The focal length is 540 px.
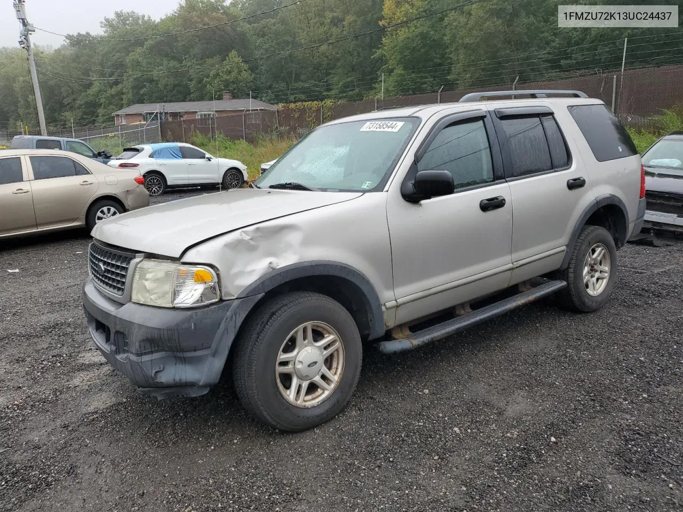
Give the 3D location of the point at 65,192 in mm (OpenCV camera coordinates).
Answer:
(-4412, -1021, 8602)

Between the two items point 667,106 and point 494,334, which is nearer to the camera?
point 494,334

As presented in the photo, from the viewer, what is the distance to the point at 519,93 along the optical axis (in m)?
4.72

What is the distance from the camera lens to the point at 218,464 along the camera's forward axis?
2.84 meters

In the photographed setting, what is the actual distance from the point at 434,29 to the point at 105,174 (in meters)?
46.0

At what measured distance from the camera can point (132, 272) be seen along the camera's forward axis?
287 cm

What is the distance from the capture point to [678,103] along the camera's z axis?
1530cm

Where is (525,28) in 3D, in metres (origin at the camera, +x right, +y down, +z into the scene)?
(13.95, -17.27, 40.78)

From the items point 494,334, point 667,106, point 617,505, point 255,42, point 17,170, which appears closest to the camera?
point 617,505

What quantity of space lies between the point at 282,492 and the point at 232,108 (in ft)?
193

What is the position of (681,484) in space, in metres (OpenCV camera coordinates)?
(1.63, 1.09, 2.57)

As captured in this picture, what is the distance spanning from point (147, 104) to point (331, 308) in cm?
7474

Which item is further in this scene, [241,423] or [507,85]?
[507,85]

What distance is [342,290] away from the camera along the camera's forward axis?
10.8ft

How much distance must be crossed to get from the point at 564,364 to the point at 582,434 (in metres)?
0.97

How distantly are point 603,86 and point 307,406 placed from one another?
16774mm

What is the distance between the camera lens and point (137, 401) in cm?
357

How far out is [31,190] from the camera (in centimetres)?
825

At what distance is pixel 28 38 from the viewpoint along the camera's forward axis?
1091 inches

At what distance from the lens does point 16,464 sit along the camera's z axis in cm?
290

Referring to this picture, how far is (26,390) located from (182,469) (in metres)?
1.69

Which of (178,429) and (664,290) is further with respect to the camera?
(664,290)

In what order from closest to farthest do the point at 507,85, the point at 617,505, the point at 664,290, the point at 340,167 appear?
the point at 617,505
the point at 340,167
the point at 664,290
the point at 507,85
